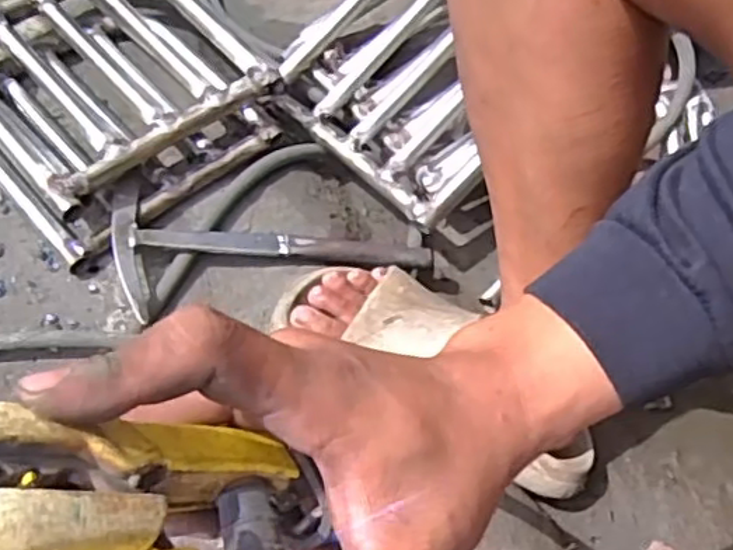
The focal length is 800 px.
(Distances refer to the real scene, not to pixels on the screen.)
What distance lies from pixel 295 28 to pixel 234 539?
81.5 centimetres

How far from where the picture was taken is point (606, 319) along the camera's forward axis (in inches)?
11.19

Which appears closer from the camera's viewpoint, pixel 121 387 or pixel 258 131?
pixel 121 387

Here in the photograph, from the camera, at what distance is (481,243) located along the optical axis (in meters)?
0.836

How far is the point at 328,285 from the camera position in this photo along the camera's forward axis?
0.662 m

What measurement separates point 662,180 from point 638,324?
2.47 inches

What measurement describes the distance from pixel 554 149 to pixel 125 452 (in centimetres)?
33.6

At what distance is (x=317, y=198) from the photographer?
2.593 feet

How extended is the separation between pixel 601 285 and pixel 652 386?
4.0 cm

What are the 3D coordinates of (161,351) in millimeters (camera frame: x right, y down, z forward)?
(-52, 19, 199)

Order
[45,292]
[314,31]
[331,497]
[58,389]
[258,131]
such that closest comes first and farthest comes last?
[58,389] → [331,497] → [45,292] → [258,131] → [314,31]

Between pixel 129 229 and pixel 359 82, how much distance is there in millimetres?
296

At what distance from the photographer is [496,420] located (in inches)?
10.53

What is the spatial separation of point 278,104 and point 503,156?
15.35 inches

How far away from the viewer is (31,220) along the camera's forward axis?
70.1 cm

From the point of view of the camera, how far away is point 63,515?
6.67 inches

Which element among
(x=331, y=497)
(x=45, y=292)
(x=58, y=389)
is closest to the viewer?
(x=58, y=389)

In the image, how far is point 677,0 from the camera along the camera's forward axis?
380 mm

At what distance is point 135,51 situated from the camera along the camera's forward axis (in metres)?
0.844

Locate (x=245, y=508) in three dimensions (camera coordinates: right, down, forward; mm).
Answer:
(-36, 70, 237)

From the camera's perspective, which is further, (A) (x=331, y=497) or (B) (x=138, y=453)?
(A) (x=331, y=497)

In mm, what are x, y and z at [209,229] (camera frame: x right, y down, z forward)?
(-143, -41, 724)

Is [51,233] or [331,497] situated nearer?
[331,497]
